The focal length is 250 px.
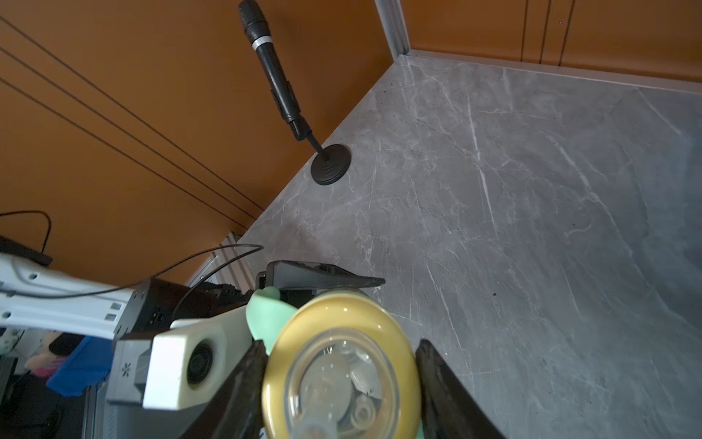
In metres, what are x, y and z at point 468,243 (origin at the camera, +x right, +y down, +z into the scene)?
(0.206, 0.044, 0.404)

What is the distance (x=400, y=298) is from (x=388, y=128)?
38.5cm

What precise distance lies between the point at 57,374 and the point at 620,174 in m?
1.22

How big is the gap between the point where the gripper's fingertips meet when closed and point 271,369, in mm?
30

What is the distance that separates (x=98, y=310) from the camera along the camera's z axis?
0.24 metres

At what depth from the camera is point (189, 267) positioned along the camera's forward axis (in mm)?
703

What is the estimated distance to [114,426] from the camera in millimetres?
591

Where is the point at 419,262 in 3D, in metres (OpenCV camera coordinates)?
(0.132, 0.078, 0.428)

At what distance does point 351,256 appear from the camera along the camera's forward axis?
49.7 cm

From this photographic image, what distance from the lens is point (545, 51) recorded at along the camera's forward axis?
49.9 cm

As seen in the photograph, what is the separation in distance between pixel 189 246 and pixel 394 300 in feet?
1.87

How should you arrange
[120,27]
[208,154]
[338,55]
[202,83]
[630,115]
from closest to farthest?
[630,115] < [120,27] < [202,83] < [208,154] < [338,55]

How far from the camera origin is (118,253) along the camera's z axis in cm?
58.1

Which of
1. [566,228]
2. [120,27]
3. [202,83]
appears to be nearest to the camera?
[566,228]

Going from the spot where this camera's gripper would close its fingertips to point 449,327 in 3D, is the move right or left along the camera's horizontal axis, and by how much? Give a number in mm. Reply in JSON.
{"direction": "right", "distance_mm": 157}

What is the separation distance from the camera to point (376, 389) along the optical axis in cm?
7.6

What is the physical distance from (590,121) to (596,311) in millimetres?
289

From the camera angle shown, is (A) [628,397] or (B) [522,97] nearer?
(A) [628,397]

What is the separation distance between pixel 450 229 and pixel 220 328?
390 millimetres

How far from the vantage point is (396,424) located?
71 mm

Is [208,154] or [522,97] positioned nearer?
[522,97]

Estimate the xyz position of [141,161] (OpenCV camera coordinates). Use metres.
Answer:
(-0.429, -0.105, 0.523)

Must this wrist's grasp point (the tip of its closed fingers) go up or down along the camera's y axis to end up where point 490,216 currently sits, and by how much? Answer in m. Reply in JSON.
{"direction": "up", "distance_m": 0.048}

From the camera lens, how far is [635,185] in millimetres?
338

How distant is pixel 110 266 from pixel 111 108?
345 mm

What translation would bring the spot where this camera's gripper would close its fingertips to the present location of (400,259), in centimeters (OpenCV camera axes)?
(10.2, 2.4, 35.1)
